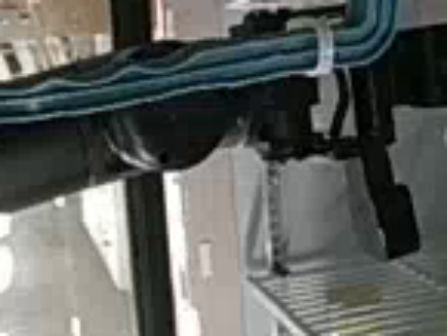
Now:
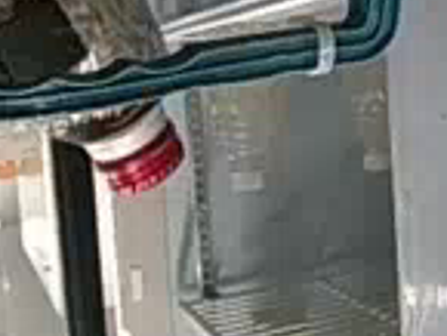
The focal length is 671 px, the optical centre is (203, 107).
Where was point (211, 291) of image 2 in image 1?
[280, 267]
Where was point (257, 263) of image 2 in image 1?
[327, 240]
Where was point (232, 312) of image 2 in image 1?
[304, 290]
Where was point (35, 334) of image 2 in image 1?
[97, 308]
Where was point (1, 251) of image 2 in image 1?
[63, 227]
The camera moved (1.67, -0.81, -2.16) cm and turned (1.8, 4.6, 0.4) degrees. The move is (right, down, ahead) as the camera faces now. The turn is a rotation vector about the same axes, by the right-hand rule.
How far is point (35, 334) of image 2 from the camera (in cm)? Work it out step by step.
In image 1: (97, 308)
Lens distortion: small
Corrected for the turn = (97, 308) rotated by (-1.8, -4.6, -0.4) degrees = (41, 336)
Disparity in x = 41 - 35 = 6 px, too small to triangulate
Depth by eye ≈ 70.8 cm
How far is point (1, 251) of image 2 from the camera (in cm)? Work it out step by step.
In image 1: (63, 227)
Lens distortion: small
Corrected for the turn = (63, 227) rotated by (-1.8, -4.6, -0.4) degrees = (6, 253)
Disparity in x = 6 - 1 = 5 px, too small to triangulate
Depth by eye ≈ 69.9 cm
